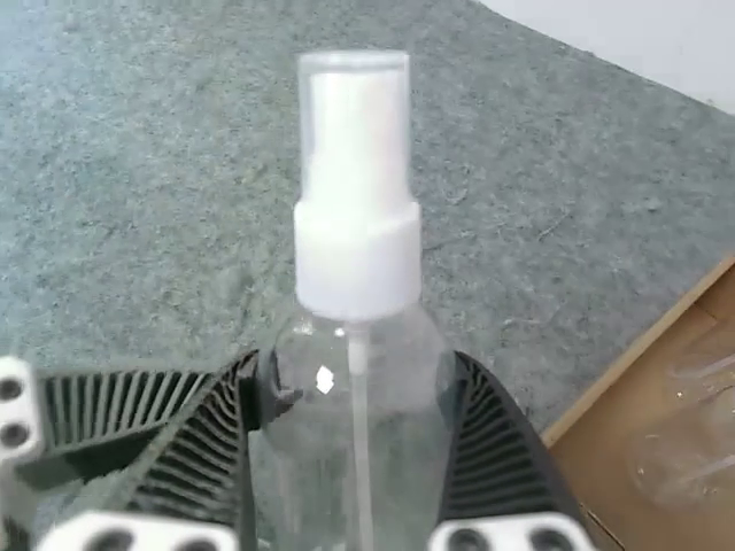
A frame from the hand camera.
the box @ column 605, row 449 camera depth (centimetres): 27.4
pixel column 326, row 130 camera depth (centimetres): 9.4
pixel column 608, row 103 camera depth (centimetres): 38.7
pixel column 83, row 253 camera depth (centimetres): 34.0
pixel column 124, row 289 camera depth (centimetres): 32.5
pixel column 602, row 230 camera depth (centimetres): 33.4
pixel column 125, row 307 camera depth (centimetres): 32.0
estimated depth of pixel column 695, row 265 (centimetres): 32.5
